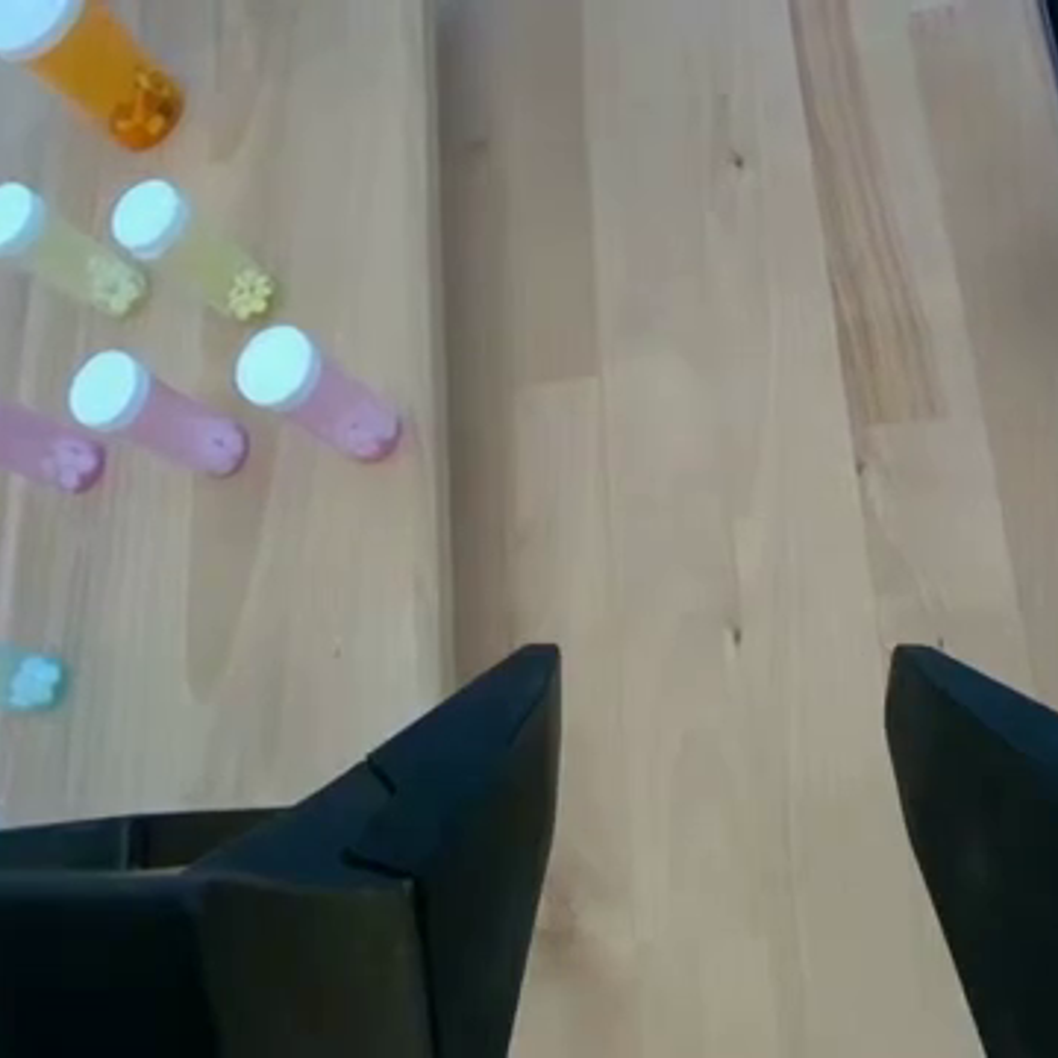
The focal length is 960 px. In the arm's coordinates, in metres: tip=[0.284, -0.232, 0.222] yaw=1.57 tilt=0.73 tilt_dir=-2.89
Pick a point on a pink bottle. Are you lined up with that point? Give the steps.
Pink bottle: at (127, 407)
Going straight down, the gripper lands at: (815, 824)
Error right in the picture ≈ -0.209 m
Error up in the picture ≈ 0.129 m
Picture right, in the arm's axes = (cos(yaw), sin(yaw)) = (cos(1.57), sin(1.57)) = (0.001, 1.000)
Picture up, in the arm's axes = (-sin(yaw), cos(yaw)) = (-1.000, 0.001)
Move = error right * picture right + error up * picture up = -0.209 * (0.001, 1.000) + 0.129 * (-1.000, 0.001) = (-0.129, -0.209) m
New position = tip + move = (0.284, -0.232) + (-0.129, -0.209) = (0.155, -0.441) m
Distance to move = sqrt((-0.129)^2 + (-0.209)^2) = 0.246 m
Lined up (within 0.02 m)? 0.246 >= 0.02, so no
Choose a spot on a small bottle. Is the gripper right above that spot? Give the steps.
Small bottle: at (27, 236)
Going straight down, the gripper lands at: (815, 824)
Error right in the picture ≈ -0.267 m
Error up in the picture ≈ 0.206 m
Picture right, in the arm's axes = (cos(yaw), sin(yaw)) = (cos(1.57), sin(1.57)) = (0.001, 1.000)
Picture up, in the arm's axes = (-sin(yaw), cos(yaw)) = (-1.000, 0.001)
Move = error right * picture right + error up * picture up = -0.267 * (0.001, 1.000) + 0.206 * (-1.000, 0.001) = (-0.206, -0.267) m
New position = tip + move = (0.284, -0.232) + (-0.206, -0.267) = (0.078, -0.499) m
Distance to move = sqrt((-0.206)^2 + (-0.267)^2) = 0.337 m
Lined up (within 0.02 m)? 0.337 >= 0.02, so no
